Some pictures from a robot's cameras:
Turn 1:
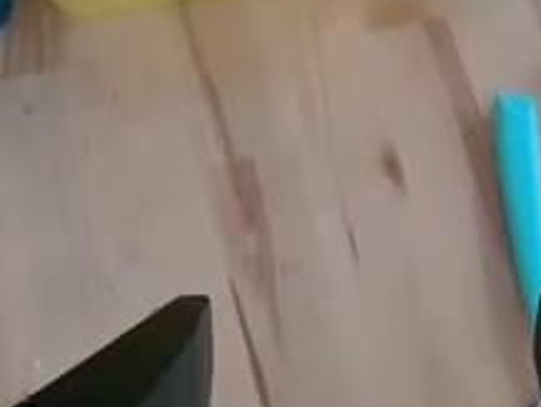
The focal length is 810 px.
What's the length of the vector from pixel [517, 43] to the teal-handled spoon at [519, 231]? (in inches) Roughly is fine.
4 inches

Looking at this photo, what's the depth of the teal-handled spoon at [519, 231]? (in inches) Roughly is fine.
14 inches

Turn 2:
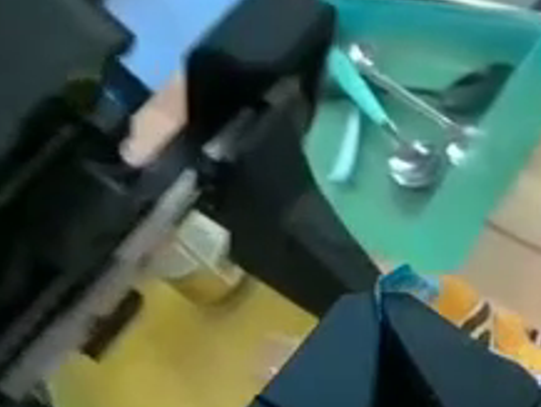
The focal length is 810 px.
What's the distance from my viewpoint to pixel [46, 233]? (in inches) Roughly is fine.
8 inches

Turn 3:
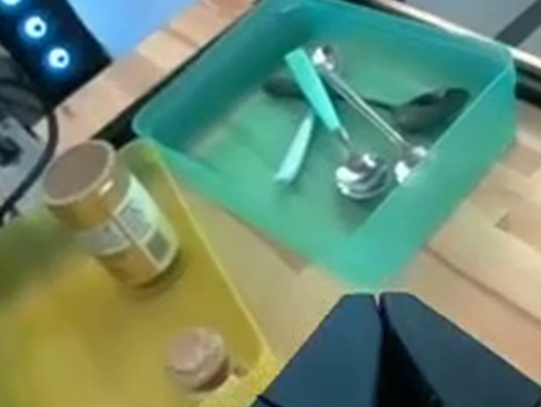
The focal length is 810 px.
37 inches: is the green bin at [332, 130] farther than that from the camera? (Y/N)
N

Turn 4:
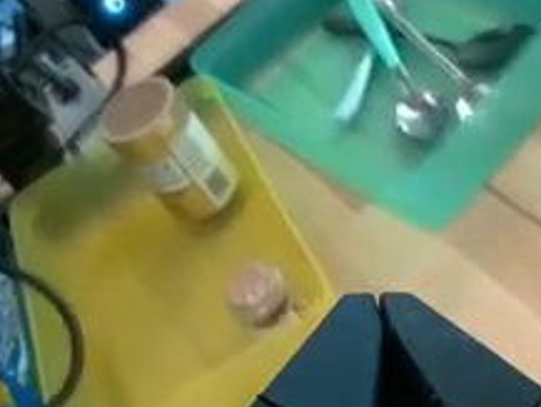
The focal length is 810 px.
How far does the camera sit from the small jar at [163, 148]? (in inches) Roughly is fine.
22 inches

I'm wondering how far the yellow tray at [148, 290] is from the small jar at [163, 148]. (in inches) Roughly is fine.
5 inches

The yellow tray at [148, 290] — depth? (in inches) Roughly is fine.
24 inches

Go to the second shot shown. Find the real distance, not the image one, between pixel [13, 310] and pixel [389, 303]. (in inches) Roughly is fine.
5 inches

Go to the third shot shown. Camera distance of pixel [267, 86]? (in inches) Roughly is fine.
28 inches

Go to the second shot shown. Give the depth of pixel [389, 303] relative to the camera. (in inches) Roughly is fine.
4 inches

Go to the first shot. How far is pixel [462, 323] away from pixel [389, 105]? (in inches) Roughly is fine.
4 inches

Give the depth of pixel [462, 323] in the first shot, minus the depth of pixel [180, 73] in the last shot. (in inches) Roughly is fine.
-17 inches

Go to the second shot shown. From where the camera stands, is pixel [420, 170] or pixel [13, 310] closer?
pixel [13, 310]

